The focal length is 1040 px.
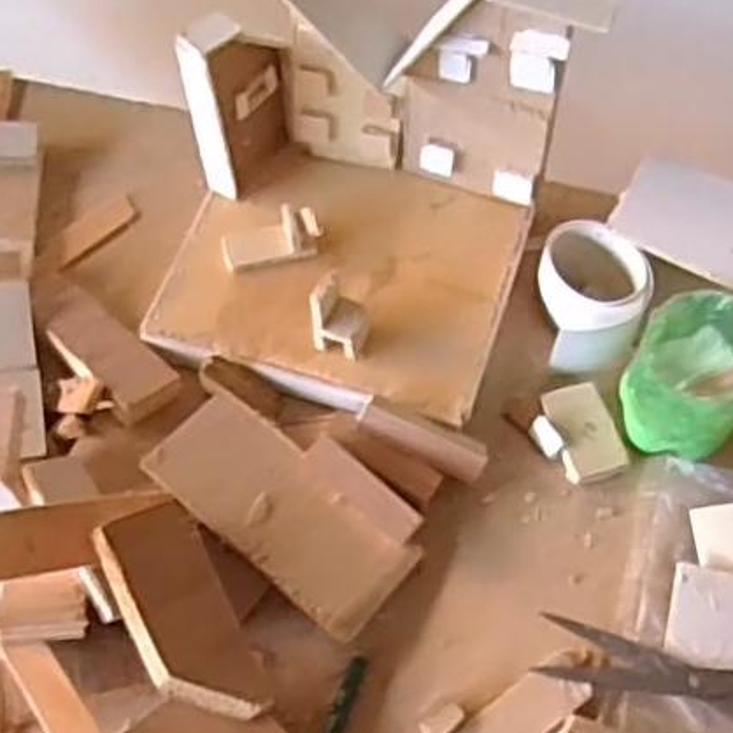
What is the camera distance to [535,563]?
0.497 m

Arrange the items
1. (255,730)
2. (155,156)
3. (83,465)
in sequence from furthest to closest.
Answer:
(155,156) → (83,465) → (255,730)

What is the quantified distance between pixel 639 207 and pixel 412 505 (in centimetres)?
18.8

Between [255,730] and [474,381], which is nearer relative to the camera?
[255,730]

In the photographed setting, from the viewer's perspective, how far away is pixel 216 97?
509 millimetres

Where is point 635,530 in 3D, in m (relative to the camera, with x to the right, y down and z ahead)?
(0.130, 0.079, 0.500)

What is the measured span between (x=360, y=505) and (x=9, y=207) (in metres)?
0.273

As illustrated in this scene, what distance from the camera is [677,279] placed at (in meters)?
0.509

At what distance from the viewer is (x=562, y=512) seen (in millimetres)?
510

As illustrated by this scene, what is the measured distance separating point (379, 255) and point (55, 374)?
18.1cm

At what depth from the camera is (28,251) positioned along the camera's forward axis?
22.12 inches

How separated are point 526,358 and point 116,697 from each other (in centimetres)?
26.2

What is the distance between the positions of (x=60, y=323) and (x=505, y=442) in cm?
23.7

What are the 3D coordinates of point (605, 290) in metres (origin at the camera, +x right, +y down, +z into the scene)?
(0.131, -0.042, 0.565)

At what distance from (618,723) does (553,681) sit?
0.109 ft

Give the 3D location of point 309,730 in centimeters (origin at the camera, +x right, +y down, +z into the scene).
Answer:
(-2.5, 16.0, 45.9)

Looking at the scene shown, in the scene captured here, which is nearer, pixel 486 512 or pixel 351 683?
pixel 351 683

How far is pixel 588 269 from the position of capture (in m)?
0.568

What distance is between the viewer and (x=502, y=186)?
553 mm

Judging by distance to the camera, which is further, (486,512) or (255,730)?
(486,512)

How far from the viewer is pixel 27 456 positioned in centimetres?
49.0

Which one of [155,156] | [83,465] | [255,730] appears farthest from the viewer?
[155,156]

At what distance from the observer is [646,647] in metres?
0.469
